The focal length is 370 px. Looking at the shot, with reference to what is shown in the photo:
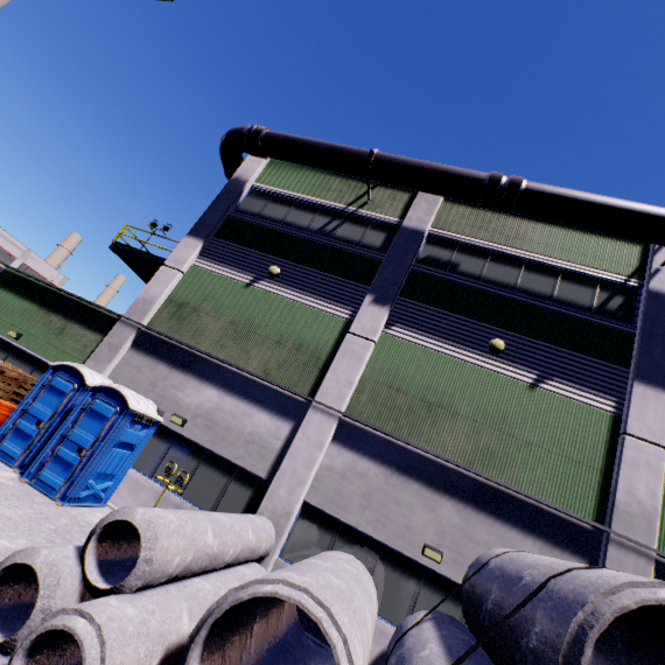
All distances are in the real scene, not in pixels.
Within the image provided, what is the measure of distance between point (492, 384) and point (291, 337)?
6478 millimetres

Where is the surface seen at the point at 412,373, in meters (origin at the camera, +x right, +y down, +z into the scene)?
(2.46, 1.26, 11.41)

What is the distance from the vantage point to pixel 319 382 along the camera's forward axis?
462 inches

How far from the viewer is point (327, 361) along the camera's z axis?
12.0m

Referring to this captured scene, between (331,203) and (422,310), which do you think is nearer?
(422,310)

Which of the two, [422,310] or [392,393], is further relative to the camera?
[422,310]

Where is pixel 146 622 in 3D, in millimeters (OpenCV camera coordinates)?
(-2158, 3362, 4396)

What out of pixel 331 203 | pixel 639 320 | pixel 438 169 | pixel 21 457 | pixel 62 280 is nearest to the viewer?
pixel 21 457

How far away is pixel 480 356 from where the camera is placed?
11.3m

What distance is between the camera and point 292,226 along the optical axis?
15044mm

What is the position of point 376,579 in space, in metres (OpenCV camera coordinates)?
(1.09, 6.11, 9.29)

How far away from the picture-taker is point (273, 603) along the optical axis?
7123 millimetres

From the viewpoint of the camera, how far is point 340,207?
15.0 m

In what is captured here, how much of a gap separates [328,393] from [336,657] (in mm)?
7425

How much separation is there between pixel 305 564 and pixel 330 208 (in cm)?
1258

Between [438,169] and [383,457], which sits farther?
[438,169]

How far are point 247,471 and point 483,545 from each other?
6519mm

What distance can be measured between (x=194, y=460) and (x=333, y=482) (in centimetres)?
429

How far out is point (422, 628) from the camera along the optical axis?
6.78 metres

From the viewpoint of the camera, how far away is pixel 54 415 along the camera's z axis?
34.0ft

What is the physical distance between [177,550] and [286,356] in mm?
7386

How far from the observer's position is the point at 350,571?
7268 mm

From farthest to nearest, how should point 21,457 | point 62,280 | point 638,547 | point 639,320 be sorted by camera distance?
point 62,280 > point 639,320 > point 21,457 > point 638,547
